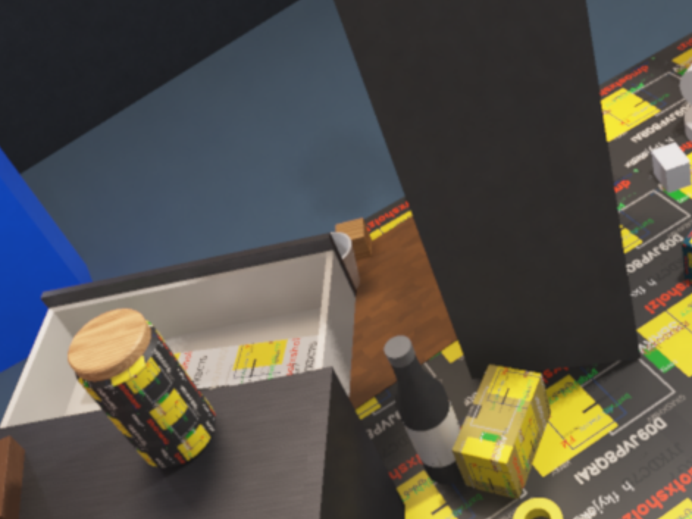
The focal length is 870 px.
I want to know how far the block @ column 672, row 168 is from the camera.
126.4 cm.
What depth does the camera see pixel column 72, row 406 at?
116.7 cm.
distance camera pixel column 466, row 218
96.6 cm.
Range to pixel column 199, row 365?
112.5 cm.
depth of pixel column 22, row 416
108.1 cm.
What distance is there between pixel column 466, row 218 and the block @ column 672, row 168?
47.2 cm.
